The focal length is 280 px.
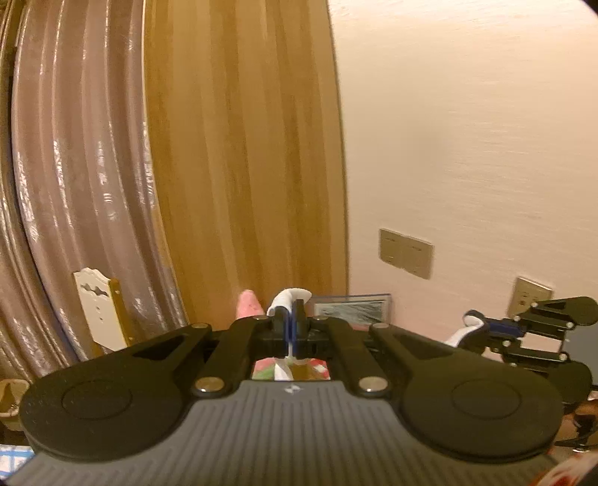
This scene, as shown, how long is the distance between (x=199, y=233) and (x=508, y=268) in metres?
0.65

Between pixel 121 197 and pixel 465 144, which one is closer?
pixel 465 144

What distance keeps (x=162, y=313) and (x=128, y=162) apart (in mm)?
839

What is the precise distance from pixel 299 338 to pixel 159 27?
66.8 centimetres

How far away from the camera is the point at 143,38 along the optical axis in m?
0.43

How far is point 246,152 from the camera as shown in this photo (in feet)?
2.02

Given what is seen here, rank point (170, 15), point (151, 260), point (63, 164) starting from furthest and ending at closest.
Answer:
point (151, 260) > point (63, 164) > point (170, 15)

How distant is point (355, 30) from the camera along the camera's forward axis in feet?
1.84

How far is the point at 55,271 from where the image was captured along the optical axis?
107.8 cm

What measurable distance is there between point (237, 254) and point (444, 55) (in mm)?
640

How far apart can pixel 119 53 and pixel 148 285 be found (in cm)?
125.9

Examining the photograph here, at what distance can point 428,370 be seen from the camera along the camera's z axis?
2.36 inches

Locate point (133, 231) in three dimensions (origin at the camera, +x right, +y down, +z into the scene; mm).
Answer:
(-802, -23, 1250)

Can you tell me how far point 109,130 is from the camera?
1.07m

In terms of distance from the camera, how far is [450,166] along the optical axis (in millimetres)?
470

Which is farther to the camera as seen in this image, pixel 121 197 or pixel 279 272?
pixel 121 197

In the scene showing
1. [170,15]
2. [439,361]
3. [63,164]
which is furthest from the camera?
[63,164]

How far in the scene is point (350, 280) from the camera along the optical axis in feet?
2.86

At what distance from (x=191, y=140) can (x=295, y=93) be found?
0.927 feet

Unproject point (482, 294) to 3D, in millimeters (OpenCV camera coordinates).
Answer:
(381, 116, 455)

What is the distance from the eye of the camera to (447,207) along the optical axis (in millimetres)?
501

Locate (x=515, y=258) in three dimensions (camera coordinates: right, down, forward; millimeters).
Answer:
(398, 39, 378)

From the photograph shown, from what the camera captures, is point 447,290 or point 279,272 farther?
point 279,272
